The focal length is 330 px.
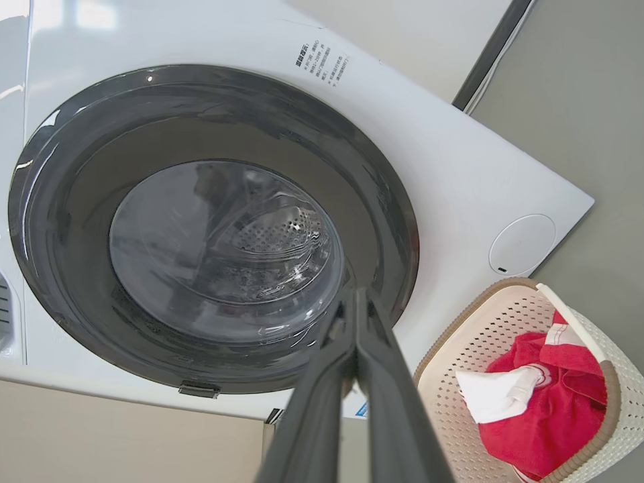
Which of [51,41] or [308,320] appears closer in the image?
[51,41]

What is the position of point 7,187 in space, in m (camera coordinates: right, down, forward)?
(-0.353, -0.061, 0.388)

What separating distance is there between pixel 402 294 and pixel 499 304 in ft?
0.437

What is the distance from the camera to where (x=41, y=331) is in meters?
0.497

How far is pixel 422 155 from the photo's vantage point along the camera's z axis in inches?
14.86

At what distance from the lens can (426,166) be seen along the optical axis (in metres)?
0.384

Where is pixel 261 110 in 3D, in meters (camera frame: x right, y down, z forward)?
(-0.056, -0.122, 0.313)

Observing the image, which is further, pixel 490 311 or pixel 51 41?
pixel 490 311

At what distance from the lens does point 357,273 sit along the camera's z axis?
0.421 m

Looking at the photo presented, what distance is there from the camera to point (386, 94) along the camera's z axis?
34.4cm

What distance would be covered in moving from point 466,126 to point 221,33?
271 millimetres

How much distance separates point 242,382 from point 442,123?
48.2 cm

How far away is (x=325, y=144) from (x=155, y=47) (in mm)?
180

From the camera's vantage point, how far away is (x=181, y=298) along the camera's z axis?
521 mm

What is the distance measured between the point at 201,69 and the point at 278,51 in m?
0.075

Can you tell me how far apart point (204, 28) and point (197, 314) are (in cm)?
39.2

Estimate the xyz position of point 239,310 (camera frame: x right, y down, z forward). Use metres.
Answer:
(-0.131, 0.113, 0.544)

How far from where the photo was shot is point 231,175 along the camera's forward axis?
1.374 ft

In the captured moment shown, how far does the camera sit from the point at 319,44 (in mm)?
320

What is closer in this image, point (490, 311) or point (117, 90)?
point (117, 90)

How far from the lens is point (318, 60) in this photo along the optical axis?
1.072ft
